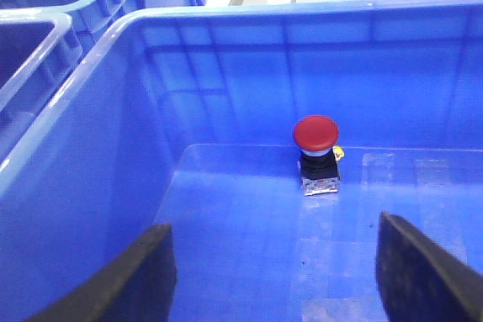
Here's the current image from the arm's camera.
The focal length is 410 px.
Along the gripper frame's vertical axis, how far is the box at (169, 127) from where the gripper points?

0.065 m down.

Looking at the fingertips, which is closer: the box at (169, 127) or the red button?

The red button.

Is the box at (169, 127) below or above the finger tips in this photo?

Above.

